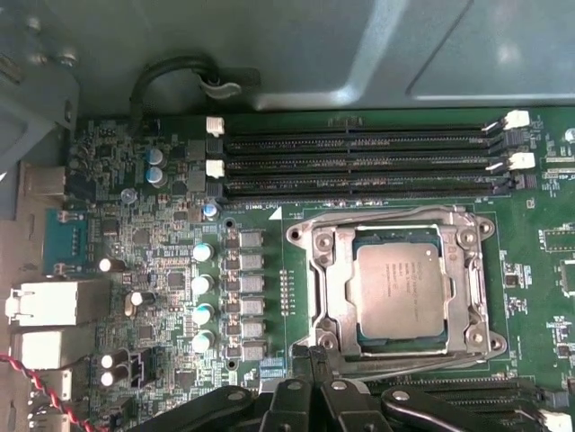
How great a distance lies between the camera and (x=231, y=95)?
0.560 feet

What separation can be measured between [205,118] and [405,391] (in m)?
0.150

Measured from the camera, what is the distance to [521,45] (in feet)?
0.445

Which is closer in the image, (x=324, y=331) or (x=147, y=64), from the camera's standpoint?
(x=147, y=64)

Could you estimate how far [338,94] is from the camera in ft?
0.576

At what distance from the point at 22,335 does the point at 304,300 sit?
118 mm

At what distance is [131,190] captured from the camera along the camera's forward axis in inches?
6.85

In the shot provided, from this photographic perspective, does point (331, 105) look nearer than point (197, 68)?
No

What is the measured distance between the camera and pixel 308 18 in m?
0.123

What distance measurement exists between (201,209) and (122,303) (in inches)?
2.30

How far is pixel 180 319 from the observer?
0.168 m

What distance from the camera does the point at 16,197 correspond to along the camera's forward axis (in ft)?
0.474

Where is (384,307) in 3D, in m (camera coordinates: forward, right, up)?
(0.163, 0.044, -0.040)

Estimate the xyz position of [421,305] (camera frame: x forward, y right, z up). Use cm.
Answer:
(16.3, 6.2, -3.9)

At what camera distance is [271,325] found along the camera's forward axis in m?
0.168

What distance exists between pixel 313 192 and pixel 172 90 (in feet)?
0.265

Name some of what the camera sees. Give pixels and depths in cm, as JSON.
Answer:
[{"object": "cpu cover", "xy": [467, 296], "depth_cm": 16.5}]
